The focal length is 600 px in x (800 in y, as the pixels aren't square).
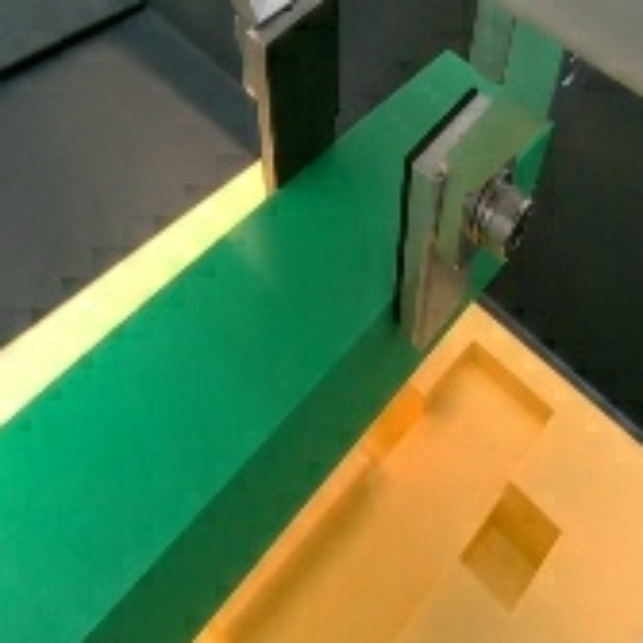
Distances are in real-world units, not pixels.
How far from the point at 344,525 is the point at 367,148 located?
109 millimetres

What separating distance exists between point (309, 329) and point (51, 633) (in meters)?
0.062

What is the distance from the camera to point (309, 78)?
13.9 cm

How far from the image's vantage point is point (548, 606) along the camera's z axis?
0.195 metres

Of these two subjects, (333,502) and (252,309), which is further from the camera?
(333,502)

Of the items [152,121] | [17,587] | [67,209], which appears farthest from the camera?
[152,121]

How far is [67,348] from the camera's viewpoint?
0.244 metres

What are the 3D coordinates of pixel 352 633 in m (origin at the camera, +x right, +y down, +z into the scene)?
(0.010, 0.079, 0.198)

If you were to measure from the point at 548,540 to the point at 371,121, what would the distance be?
0.133 meters

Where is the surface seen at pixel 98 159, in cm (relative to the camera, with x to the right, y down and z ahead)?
(-14.5, -7.8, 39.5)

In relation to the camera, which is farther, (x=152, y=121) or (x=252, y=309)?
(x=152, y=121)

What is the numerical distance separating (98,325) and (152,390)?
0.492 ft

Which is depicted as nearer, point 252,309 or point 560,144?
point 252,309

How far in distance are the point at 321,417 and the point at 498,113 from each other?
5.7 centimetres

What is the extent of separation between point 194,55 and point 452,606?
0.374 metres

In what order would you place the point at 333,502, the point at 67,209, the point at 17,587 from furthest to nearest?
the point at 67,209
the point at 333,502
the point at 17,587

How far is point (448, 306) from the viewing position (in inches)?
5.04

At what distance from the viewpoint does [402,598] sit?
0.205m

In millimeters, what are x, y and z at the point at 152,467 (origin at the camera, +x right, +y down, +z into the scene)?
(-30, 20, 107)

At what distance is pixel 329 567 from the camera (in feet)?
0.688

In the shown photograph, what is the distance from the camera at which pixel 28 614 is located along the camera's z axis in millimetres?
92

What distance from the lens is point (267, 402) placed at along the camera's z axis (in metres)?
0.115

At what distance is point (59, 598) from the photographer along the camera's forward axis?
94 mm
